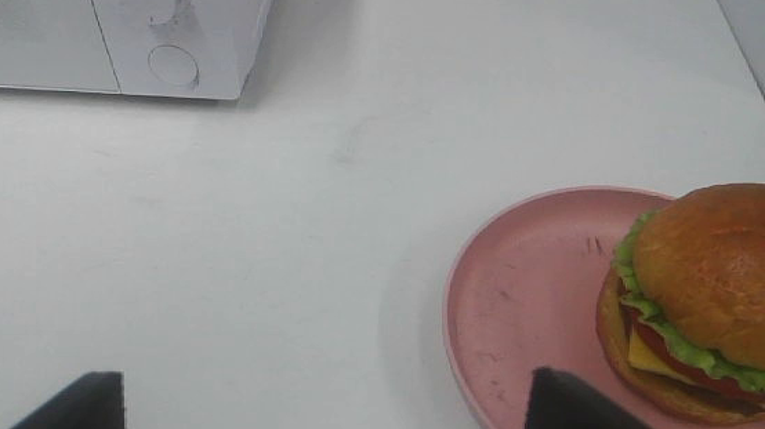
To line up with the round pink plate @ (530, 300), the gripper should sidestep right.
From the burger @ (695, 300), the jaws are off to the left as seen in the photo.
